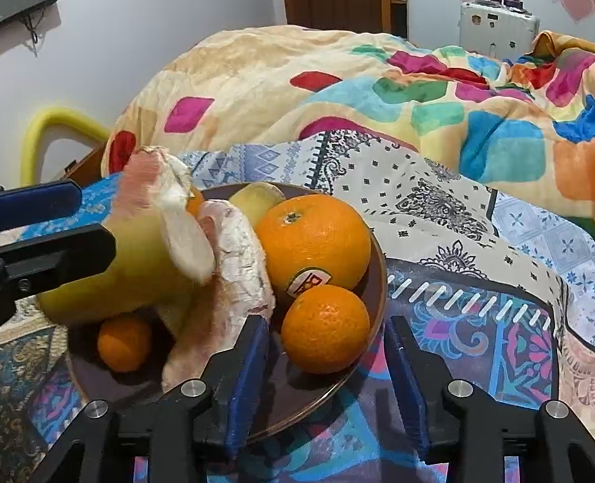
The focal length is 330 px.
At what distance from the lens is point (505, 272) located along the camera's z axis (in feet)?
0.558

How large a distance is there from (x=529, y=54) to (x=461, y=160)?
72.6cm

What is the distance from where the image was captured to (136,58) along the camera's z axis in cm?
130.9

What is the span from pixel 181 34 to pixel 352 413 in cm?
196.9

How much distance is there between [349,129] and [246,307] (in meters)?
0.290

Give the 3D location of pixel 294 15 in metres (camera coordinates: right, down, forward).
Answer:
(-0.059, -1.824, 2.255)

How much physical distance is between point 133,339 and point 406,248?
16.0 centimetres

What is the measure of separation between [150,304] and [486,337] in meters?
0.166

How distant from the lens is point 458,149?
0.372 meters

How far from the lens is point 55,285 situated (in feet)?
0.293

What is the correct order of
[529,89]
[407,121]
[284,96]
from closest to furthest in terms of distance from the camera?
[407,121], [284,96], [529,89]

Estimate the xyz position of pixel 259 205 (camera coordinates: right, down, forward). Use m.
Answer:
(-0.023, -0.021, 0.200)

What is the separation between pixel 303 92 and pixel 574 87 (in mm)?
537

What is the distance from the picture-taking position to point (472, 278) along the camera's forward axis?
17.2cm

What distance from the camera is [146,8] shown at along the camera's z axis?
4.063 feet

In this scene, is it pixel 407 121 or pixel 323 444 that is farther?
pixel 407 121

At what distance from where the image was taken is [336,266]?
0.147m

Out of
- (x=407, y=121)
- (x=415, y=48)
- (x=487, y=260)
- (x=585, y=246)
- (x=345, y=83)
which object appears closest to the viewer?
(x=487, y=260)

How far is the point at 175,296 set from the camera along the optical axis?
0.143 metres

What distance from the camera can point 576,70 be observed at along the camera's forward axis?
1.397ft

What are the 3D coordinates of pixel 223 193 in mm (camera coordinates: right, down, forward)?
(-58, -37, 255)

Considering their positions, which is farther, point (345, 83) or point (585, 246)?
point (345, 83)

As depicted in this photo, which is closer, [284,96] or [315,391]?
[315,391]
